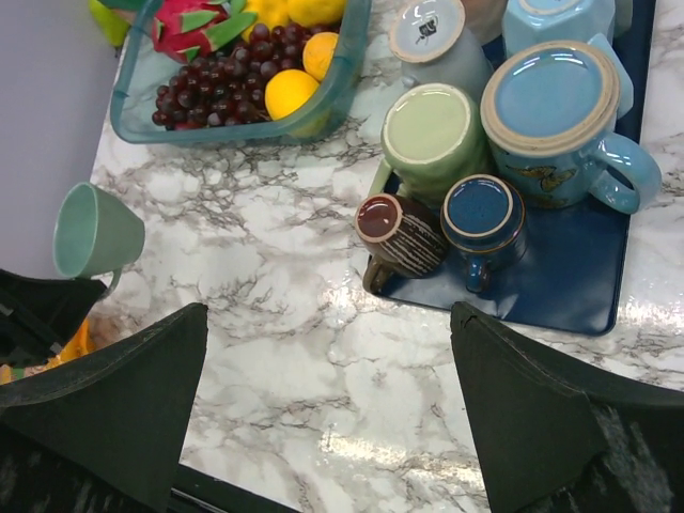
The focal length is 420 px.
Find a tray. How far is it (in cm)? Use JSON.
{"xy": [563, 285], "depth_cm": 34.5}
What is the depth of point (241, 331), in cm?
49.0
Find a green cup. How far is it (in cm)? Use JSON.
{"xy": [98, 232], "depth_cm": 37.9}
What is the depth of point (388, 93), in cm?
46.5
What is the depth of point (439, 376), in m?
0.377
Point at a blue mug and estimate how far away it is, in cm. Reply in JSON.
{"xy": [483, 208], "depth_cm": 31.0}
